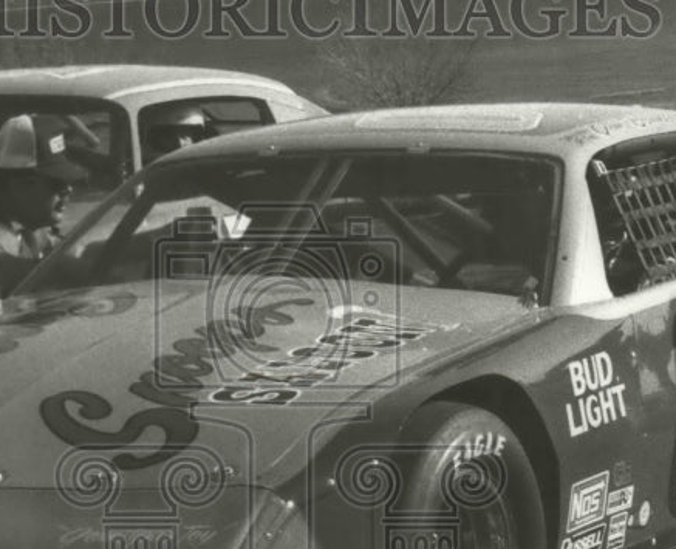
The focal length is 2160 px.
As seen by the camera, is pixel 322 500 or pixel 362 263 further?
pixel 362 263

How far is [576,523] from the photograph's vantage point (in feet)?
15.6

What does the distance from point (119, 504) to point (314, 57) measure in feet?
7.30

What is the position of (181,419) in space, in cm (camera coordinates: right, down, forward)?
(-31, 29, 433)

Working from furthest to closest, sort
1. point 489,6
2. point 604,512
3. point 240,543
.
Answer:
point 489,6 > point 604,512 > point 240,543

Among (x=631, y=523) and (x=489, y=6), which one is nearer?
(x=631, y=523)

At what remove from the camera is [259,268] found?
16.7 feet

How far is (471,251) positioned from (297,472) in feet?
3.61

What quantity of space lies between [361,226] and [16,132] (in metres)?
1.56

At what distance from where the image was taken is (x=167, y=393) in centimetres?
443

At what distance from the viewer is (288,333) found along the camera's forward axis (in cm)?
476

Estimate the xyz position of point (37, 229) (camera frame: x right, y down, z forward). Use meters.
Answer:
(-0.86, -0.13, 6.20)

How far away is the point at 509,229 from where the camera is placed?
5.15 metres

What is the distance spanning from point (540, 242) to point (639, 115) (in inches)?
28.7

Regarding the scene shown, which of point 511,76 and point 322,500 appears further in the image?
point 511,76

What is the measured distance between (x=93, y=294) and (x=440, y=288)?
0.83m

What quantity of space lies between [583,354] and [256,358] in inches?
29.8

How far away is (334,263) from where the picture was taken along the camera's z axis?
5.10 m

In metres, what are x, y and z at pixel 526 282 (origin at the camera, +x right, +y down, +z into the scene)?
(0.44, 0.02, 5.03)

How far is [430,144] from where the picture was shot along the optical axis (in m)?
5.30

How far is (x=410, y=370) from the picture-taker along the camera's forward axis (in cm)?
453

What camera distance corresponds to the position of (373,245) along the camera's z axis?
5126 millimetres

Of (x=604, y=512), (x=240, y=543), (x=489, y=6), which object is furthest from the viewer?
(x=489, y=6)
